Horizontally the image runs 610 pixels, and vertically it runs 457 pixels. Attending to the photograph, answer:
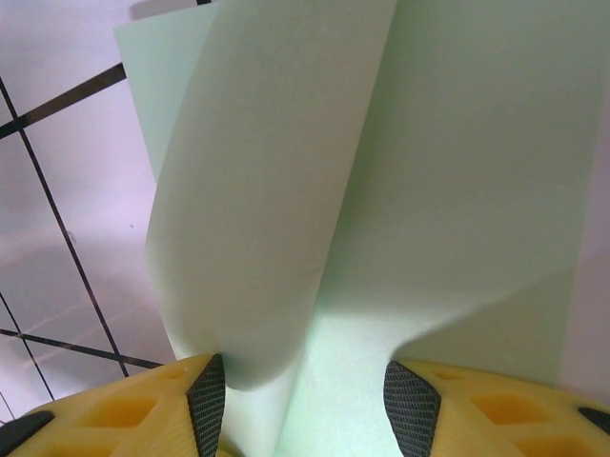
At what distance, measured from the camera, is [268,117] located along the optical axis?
2.92 inches

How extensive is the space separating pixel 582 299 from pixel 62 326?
0.20 meters

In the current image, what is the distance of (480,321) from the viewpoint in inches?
2.86

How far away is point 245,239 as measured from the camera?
0.282ft

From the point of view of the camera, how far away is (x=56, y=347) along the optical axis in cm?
19.2

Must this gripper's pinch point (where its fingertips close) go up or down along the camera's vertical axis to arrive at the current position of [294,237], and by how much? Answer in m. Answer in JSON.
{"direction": "up", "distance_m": 0.033}

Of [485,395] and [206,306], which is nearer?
[485,395]

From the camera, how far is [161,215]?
0.09 meters

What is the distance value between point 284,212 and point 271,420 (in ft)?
0.21

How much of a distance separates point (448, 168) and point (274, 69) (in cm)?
3.7

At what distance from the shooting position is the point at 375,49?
0.209 feet

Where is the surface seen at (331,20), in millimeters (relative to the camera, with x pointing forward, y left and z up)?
(64, -5, 36)

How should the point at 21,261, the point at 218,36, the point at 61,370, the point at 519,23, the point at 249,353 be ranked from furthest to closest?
1. the point at 61,370
2. the point at 21,261
3. the point at 249,353
4. the point at 218,36
5. the point at 519,23

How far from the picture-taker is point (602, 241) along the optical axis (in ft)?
0.19

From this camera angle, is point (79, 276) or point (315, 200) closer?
point (315, 200)

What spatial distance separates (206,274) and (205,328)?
0.02 m

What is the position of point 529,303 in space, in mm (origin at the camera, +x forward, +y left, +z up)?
(67, -40, -13)

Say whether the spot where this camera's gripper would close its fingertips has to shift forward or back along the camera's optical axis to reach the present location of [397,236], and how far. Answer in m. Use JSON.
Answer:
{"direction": "back", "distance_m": 0.018}

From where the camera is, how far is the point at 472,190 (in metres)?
0.07

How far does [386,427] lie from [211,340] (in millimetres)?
51

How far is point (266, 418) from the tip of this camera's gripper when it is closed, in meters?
0.03

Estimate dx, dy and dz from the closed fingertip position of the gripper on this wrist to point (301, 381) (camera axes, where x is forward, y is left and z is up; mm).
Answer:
(12, 3, -7)

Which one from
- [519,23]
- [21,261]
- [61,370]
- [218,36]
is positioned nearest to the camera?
[519,23]

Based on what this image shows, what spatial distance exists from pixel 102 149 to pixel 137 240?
30 mm

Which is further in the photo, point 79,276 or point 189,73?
point 79,276

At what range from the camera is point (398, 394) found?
0.09 m

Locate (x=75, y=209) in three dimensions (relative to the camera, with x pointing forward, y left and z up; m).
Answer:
(0.132, 0.081, 0.008)
